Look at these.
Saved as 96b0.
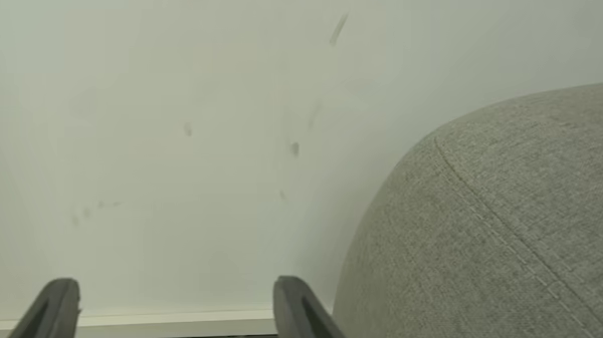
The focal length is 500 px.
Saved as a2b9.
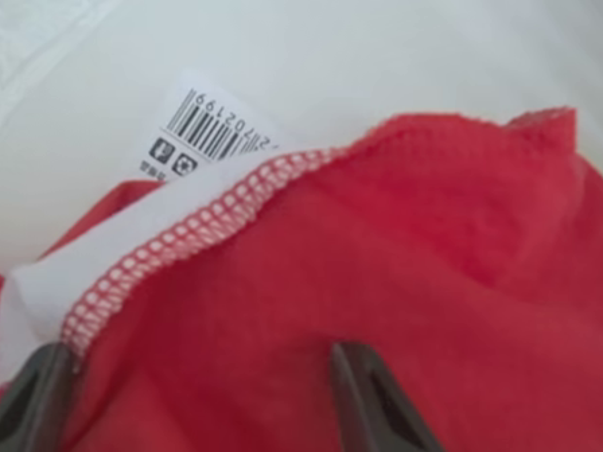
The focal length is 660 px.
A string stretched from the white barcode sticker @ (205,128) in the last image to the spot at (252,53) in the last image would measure 2 cm.
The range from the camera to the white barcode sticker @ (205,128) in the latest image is 17 cm.
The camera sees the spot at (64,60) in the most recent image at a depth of 16 cm.
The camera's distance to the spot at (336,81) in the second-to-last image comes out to 41 cm.
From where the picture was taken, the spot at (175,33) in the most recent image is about 17 cm away.
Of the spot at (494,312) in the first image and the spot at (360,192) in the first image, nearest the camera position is the spot at (494,312) in the first image.
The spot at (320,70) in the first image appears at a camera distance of 41 cm.
